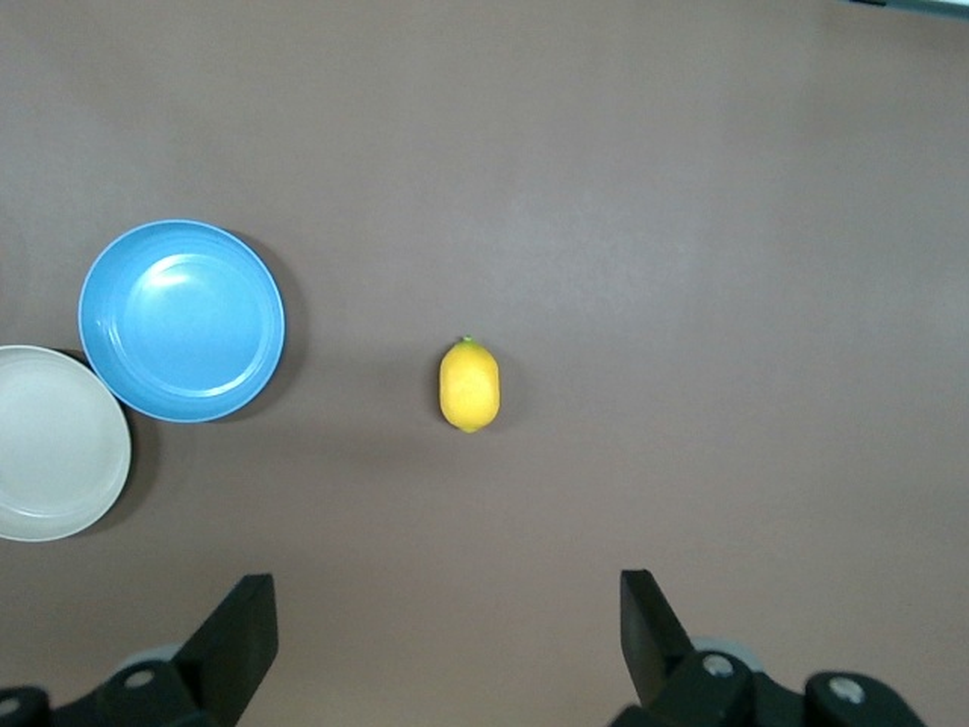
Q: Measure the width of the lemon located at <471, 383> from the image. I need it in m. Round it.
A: 0.06 meters
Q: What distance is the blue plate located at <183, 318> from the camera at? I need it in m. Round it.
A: 0.58 meters
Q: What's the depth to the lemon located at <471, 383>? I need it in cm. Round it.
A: 54 centimeters
